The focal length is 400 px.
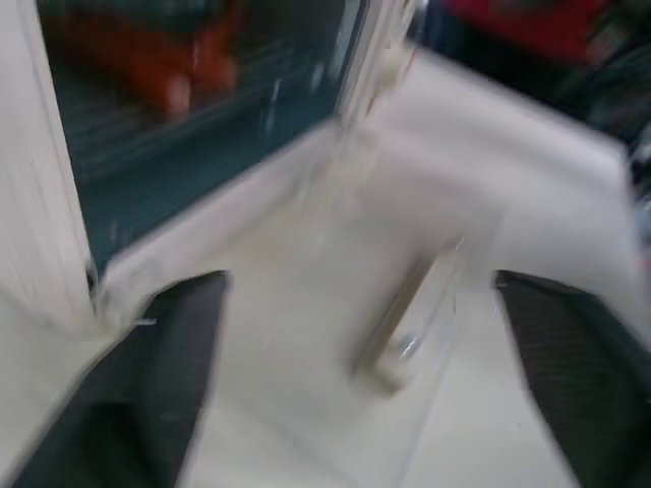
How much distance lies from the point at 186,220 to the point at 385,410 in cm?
15.1

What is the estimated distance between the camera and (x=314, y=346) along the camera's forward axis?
0.740 feet

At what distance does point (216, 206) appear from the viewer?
0.244 meters

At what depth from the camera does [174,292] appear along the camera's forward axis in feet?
0.266

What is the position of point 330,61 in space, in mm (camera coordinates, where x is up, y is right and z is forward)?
(145, 4, 313)

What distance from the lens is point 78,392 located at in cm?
6.1

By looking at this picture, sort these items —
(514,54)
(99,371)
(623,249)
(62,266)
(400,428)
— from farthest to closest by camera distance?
(514,54) → (623,249) → (400,428) → (62,266) → (99,371)

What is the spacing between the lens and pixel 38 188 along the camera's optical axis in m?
0.125

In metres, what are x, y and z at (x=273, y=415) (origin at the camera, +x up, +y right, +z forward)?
(-0.082, -0.025, 0.193)

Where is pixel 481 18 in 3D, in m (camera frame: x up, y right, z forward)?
(0.466, 0.321, 0.808)

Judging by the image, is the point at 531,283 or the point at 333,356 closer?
the point at 531,283

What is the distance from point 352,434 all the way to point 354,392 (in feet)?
0.071

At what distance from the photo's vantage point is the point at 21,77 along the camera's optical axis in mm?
104

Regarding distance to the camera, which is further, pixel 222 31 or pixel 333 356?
pixel 222 31

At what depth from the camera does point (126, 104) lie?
0.723ft

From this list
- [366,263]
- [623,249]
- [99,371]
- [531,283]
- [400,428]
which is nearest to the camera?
[99,371]

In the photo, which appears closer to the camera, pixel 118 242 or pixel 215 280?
pixel 215 280

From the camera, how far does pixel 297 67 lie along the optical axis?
0.301m

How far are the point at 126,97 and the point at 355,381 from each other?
0.202 meters

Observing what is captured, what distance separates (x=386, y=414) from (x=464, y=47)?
85.5 centimetres

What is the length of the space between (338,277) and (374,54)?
0.568ft

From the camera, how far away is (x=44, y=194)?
0.128 m

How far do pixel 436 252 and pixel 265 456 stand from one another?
0.195 metres
